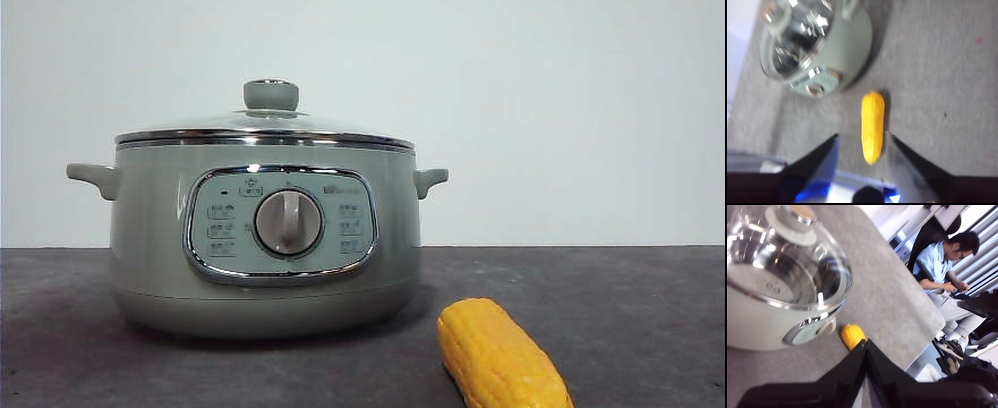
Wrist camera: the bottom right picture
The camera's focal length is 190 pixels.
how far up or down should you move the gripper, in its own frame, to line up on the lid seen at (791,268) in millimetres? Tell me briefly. 7 millimetres up.
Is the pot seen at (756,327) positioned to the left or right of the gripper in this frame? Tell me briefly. Pretty sure it's left.
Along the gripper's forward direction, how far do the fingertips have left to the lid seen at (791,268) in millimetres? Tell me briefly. It's 283 millimetres.
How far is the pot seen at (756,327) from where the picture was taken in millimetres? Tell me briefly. Close to 234 millimetres.
